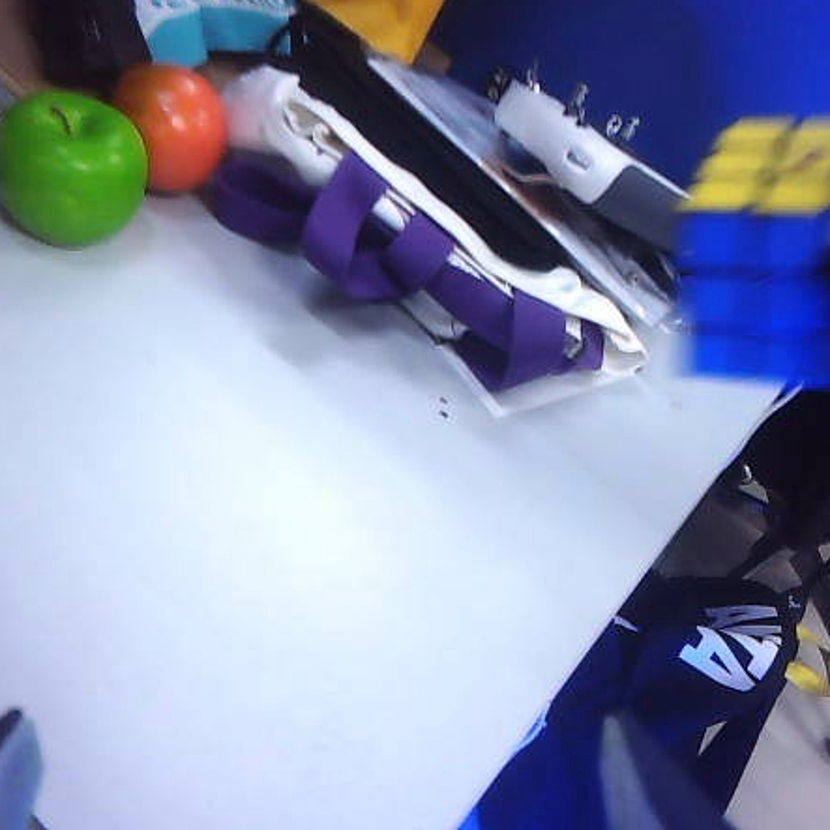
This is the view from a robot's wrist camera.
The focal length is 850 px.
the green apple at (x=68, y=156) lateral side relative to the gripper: Left
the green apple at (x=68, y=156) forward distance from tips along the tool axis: 37.9cm
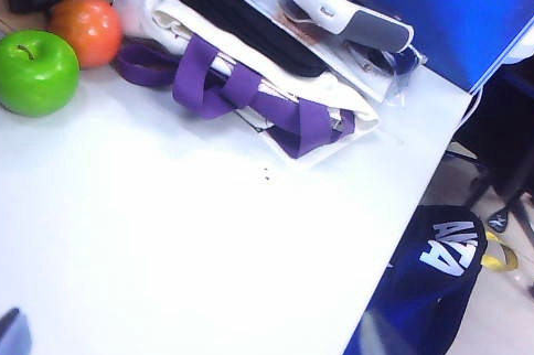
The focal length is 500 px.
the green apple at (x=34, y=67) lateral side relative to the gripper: Left
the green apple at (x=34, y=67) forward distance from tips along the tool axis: 35.1cm
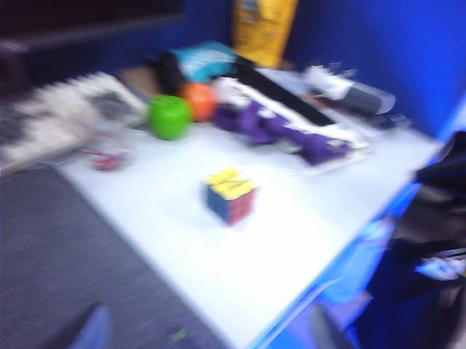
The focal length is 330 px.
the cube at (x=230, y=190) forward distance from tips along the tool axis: 33.2cm
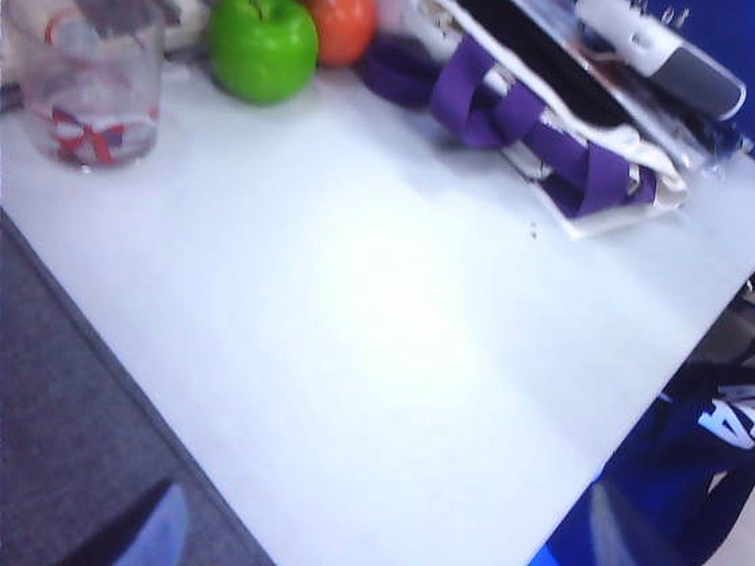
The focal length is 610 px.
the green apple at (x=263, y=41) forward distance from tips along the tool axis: 38.0cm
